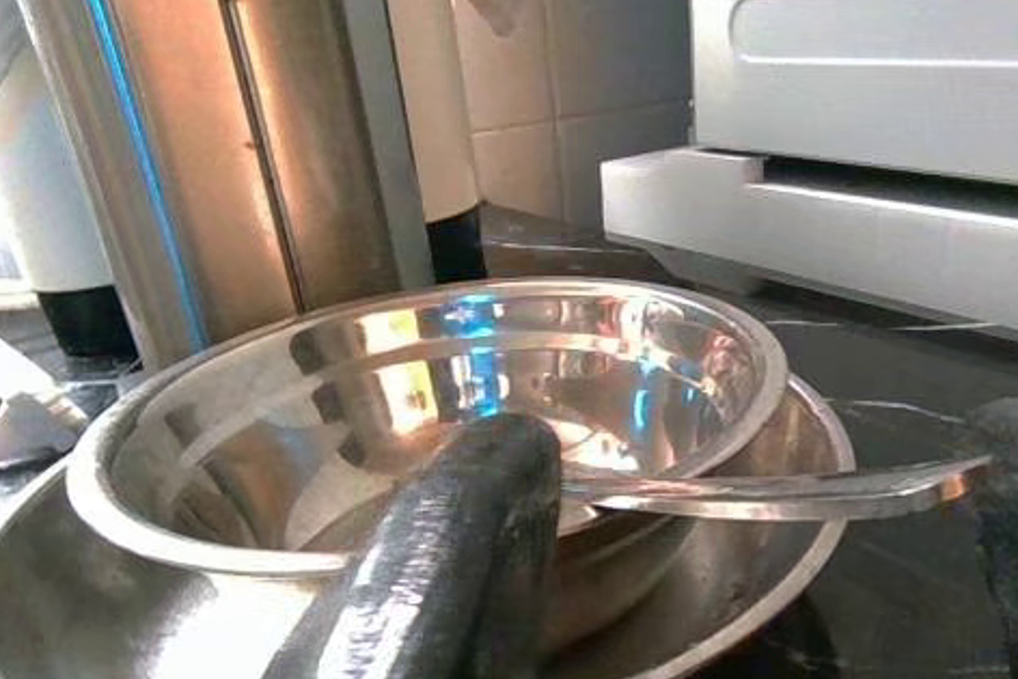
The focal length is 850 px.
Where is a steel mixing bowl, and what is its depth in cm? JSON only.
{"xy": [253, 458], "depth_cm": 19.9}
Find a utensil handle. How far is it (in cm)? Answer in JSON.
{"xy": [430, 662], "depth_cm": 5.8}
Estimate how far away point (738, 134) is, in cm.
44.9
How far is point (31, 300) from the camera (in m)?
0.379
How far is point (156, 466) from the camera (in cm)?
17.8
